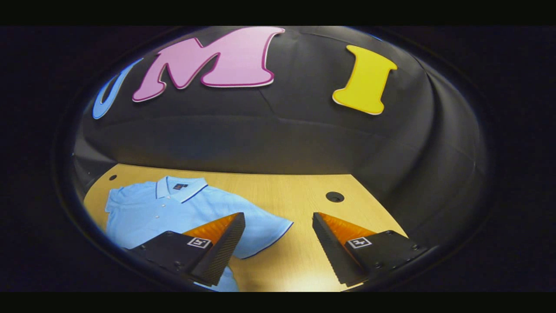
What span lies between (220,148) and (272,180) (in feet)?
0.645

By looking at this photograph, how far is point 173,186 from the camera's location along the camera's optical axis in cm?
30.7

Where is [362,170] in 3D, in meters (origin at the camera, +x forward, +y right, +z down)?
(0.475, 0.360, 0.018)

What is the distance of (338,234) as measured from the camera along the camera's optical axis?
0.291ft

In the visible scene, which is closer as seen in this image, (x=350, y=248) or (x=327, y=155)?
(x=350, y=248)

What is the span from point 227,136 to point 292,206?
0.868 ft

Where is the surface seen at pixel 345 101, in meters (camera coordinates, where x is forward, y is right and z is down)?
(0.258, 0.173, -0.191)

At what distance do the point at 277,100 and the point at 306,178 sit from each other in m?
0.298

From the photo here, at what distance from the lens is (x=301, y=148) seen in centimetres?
37.9

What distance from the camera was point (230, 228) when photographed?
0.338 ft

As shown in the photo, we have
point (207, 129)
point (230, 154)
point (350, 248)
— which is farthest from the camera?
point (230, 154)

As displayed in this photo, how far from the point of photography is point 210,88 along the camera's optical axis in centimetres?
20.6

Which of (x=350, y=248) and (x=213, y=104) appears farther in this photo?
(x=213, y=104)

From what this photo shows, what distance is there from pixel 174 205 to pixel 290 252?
30.6cm

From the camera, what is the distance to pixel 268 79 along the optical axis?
8.42 inches

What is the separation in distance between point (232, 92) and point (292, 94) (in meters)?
0.133

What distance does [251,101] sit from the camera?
255 millimetres

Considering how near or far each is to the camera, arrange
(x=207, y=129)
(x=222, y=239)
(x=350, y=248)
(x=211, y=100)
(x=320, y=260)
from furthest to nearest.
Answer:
(x=207, y=129), (x=211, y=100), (x=320, y=260), (x=222, y=239), (x=350, y=248)

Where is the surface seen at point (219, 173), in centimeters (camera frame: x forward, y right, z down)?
(42.0, -20.2, 2.6)

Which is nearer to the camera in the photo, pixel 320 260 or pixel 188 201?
pixel 320 260

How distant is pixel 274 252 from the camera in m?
0.192

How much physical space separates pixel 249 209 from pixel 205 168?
10.05 inches

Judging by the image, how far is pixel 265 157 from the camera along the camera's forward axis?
39.5 centimetres
